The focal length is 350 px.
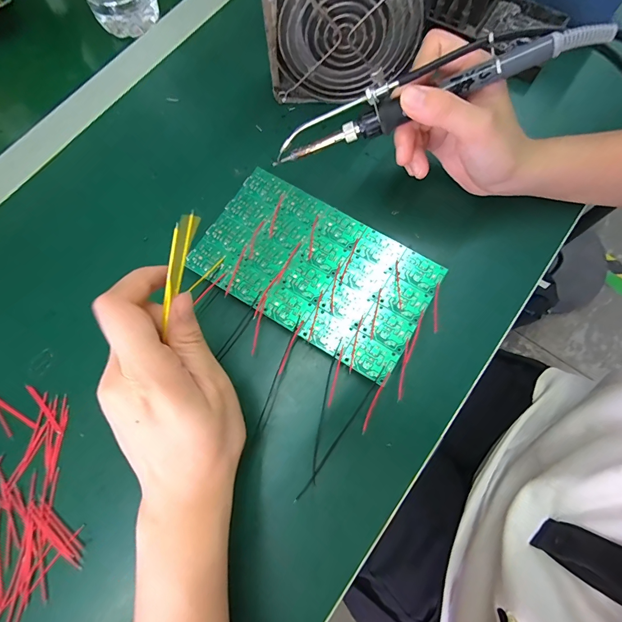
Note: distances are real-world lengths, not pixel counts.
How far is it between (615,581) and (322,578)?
0.520 ft

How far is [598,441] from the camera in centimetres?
24.5

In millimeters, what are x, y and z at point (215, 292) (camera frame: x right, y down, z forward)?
(-72, -14, 266)

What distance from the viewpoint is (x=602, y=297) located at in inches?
41.73

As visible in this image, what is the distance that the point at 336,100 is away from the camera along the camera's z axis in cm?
32.0

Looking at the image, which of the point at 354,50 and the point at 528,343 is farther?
the point at 528,343

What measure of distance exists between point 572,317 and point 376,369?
1.070 meters

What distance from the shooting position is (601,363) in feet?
3.333

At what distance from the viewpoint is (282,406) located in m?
0.253

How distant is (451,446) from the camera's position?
0.389 meters

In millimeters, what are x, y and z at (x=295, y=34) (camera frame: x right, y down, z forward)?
(-12, -211, 268)

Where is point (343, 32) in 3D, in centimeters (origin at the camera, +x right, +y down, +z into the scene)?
(2.5, -21.1, 26.7)

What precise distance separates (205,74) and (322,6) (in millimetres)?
137

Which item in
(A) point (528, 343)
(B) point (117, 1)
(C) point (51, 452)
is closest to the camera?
(C) point (51, 452)

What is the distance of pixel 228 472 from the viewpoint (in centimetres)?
19.3

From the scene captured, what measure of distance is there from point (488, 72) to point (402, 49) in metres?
0.096

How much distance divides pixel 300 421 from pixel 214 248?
0.146 meters

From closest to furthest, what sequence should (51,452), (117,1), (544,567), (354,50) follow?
(544,567), (51,452), (354,50), (117,1)

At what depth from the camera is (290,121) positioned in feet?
1.063

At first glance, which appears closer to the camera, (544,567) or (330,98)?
(544,567)

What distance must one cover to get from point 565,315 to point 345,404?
1061 mm

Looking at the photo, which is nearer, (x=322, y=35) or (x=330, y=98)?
(x=322, y=35)

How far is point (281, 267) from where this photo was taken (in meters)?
0.268
